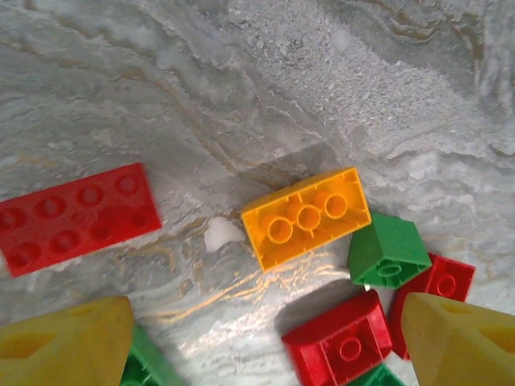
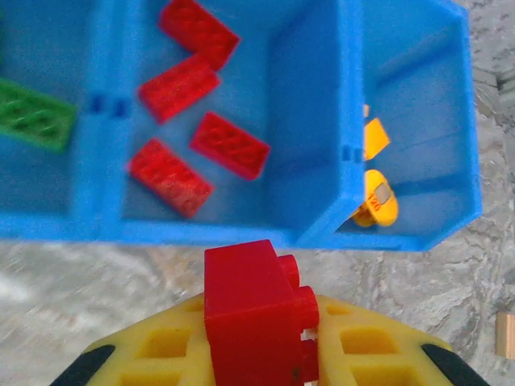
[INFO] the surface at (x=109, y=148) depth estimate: 0.148 m
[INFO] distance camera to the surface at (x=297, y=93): 0.266 m
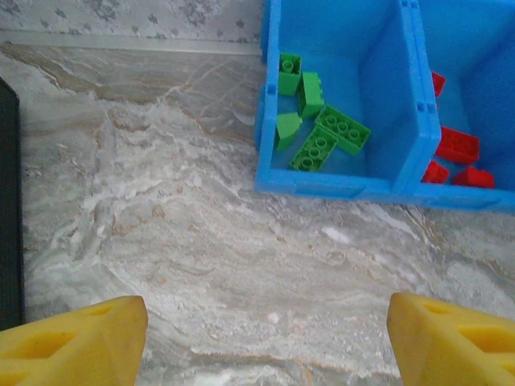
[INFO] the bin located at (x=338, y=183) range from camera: 0.323 m
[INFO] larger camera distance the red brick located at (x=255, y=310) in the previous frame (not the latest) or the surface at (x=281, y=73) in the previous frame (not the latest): The surface at (x=281, y=73) in the previous frame (not the latest)
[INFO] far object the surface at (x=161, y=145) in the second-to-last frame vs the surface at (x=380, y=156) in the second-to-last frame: The surface at (x=380, y=156) in the second-to-last frame
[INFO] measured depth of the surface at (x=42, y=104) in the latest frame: 0.380 m
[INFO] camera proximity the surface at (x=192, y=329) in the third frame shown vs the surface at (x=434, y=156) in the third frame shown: The surface at (x=192, y=329) in the third frame shown
